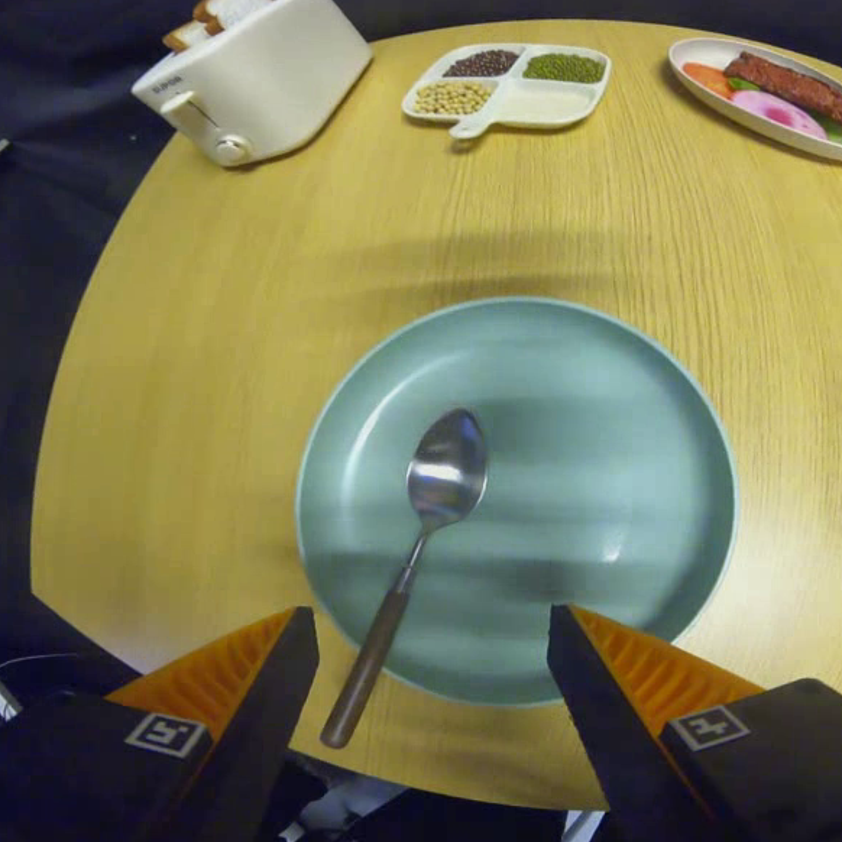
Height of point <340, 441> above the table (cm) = 2.0
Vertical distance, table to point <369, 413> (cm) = 1.6
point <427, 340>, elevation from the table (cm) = 2.5
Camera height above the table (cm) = 23.2
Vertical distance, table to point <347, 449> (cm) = 1.6
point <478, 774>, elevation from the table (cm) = 0.0
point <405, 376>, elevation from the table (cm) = 1.6
